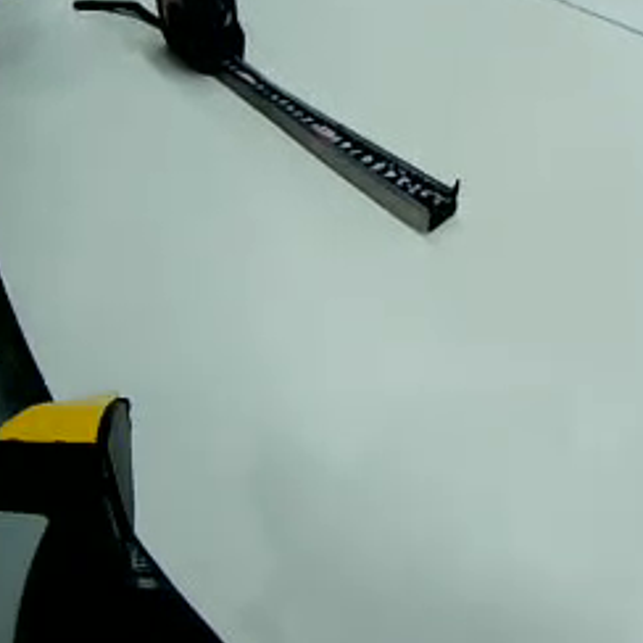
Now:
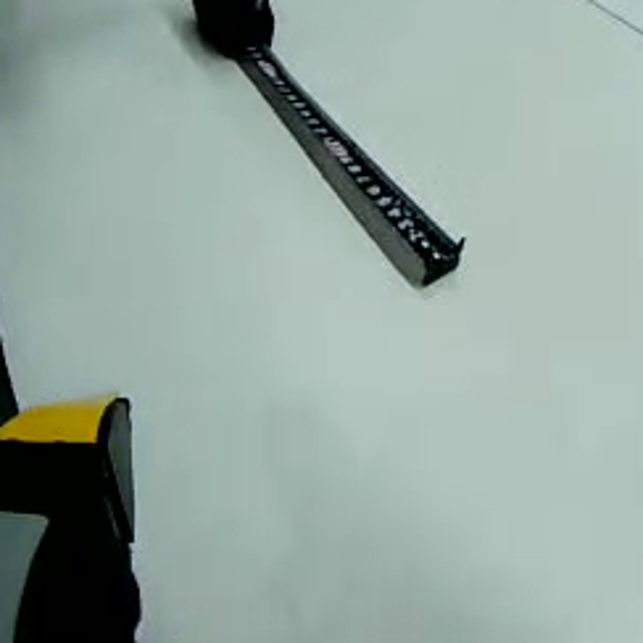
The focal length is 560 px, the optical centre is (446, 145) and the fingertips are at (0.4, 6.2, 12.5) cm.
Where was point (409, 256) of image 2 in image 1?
[410, 206]
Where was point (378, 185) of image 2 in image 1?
[370, 154]
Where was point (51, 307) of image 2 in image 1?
[71, 301]
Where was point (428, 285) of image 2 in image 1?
[432, 230]
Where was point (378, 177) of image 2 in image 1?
[368, 148]
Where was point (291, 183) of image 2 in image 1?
[283, 167]
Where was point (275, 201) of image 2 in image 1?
[269, 185]
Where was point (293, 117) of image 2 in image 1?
[278, 113]
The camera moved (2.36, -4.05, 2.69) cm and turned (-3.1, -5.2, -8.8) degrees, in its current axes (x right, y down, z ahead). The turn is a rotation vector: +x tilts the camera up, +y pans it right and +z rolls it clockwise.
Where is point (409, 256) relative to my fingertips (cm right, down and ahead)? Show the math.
In image 1: (410, 206)
Lens distortion: small
With the camera's turn undone = (410, 206) rotated by (3.1, 5.2, 8.8) degrees = (454, 173)
Shift in y = 173 - 256 = -83 px
Pixels from centre = 173 - 145 = 28 px
Depth = (focal length * move down - pixels from centre * move ahead) / shift = (560 * (-4.05) - 28 * 2.69) / (-83) = (-2268 - 75.32) / (-83) = -2343.32 / (-83) = 28.2 cm
Right of the camera = (x - centre x) * depth / focal length = (409 - 446) * 28.2 / 560 = -1.9 cm
Down from the camera = (y - centre y) * depth / focal length = (256 - 145) * 28.2 / 560 = 5.6 cm
Offset = (right, down, depth) - fingertips = (-1.9, 5.6, 28.2) - (0.4, 6.2, 12.5) = (-2.3, -0.6, 15.7) cm
Is that point where the fingertips would close? no
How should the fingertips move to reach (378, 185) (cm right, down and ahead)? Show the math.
In image 1: (370, 154)
Lens distortion: small
With the camera's turn undone = (370, 154) rotated by (3.1, 5.2, 8.8) degrees = (423, 116)
Shift in y = 116 - 185 = -69 px
Pixels from centre = 116 - 145 = -29 px
Depth = (focal length * move down - pixels from centre * move ahead) / shift = (560 * (-4.05) - (-29) * 2.69) / (-69) = (-2268 - (-78.01)) / (-69) = -2189.99 / (-69) = 31.7 cm
Right of the camera = (x - centre x) * depth / focal length = (378 - 446) * 31.7 / 560 = -3.8 cm
Down from the camera = (y - centre y) * depth / focal length = (185 - 145) * 31.7 / 560 = 2.3 cm
Offset = (right, down, depth) - fingertips = (-3.8, 2.3, 31.7) - (0.4, 6.2, 12.5) = (-4.2, -3.9, 19.2) cm
Is that point where the fingertips would close? no
